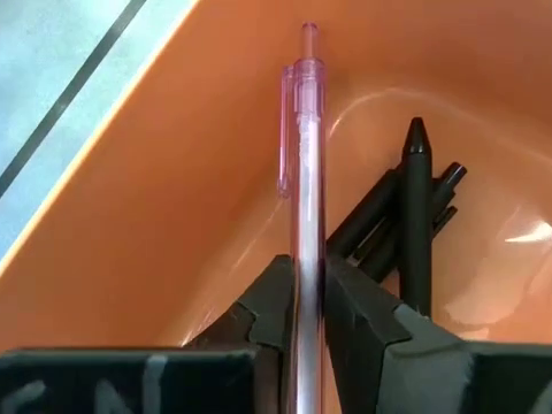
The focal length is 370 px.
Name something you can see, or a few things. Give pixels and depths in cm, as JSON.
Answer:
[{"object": "terracotta-orange plastic bin", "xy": [193, 173], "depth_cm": 12.6}]

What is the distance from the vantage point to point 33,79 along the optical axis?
1.565 metres

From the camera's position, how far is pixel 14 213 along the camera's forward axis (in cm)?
141.5

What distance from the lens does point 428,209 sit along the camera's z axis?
0.128 meters

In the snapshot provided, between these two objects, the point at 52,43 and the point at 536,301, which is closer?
the point at 536,301

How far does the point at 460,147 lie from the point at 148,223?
0.373 ft

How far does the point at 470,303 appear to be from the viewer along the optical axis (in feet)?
0.406

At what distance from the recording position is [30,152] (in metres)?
1.464

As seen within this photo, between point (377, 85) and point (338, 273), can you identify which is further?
point (377, 85)

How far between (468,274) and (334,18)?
9.8 centimetres

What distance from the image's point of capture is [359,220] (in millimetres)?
138

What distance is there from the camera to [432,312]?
127 mm

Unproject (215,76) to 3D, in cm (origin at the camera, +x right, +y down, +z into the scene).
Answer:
(-1.8, -3.9, 11.2)

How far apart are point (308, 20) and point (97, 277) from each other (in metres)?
0.108

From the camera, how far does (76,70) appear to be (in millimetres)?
1500

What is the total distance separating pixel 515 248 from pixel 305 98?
0.086 meters

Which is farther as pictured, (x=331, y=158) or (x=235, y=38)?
(x=331, y=158)

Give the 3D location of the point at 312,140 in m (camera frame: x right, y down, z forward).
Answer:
(0.011, -0.020, 0.111)
